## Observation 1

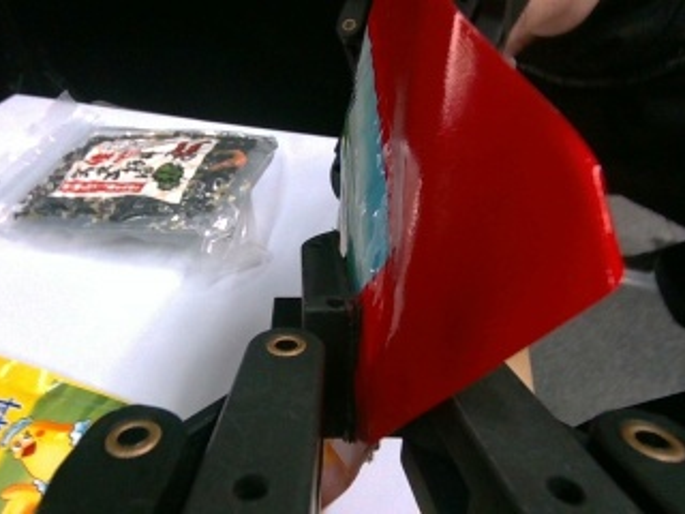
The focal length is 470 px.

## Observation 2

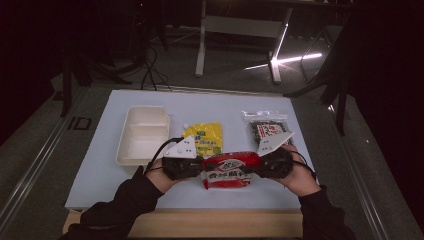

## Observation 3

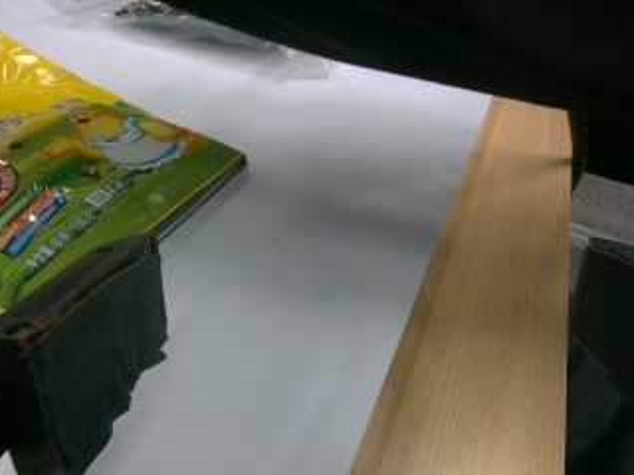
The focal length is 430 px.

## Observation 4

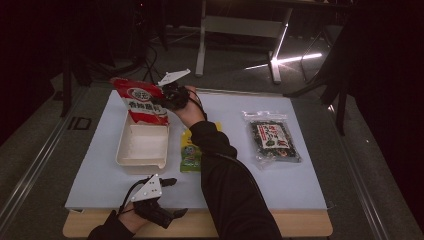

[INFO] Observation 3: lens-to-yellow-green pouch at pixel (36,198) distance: 18.6 centimeters
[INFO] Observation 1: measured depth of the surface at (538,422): 6.3 centimeters
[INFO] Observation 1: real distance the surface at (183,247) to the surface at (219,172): 6.8 centimeters
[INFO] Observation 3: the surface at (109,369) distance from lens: 7.2 centimeters
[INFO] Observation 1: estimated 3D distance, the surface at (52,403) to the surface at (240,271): 15.3 centimeters
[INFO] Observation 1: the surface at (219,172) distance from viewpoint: 37.4 centimeters
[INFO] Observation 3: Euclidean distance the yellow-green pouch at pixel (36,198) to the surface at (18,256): 3.1 centimeters
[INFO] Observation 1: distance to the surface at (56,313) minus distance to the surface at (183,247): -5.8 centimeters
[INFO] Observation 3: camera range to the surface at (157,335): 8.7 centimeters
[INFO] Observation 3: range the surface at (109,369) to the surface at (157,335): 1.5 centimeters
